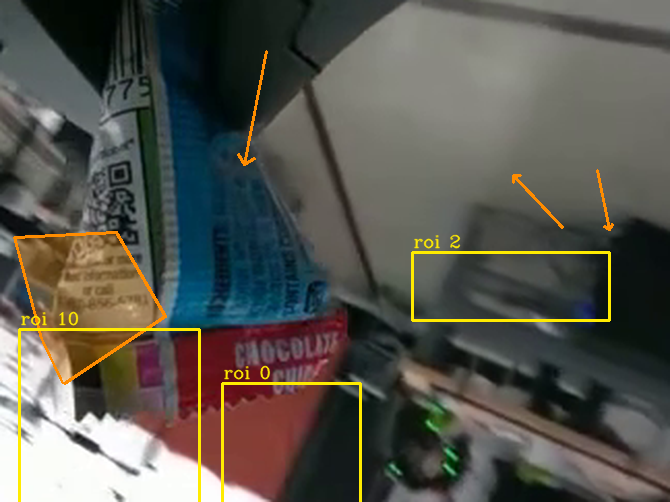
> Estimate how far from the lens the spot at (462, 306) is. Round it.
3.0 m
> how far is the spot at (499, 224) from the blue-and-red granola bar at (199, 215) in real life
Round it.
3.1 m
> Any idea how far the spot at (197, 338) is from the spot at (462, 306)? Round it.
3.0 m
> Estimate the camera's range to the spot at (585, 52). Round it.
2.1 m
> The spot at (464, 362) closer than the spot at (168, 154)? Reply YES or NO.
NO
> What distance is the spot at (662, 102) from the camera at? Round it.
2.2 m
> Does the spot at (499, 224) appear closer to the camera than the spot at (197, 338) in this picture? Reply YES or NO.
NO
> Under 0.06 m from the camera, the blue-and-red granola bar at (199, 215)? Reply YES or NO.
NO
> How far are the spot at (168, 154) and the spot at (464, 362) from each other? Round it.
3.1 m
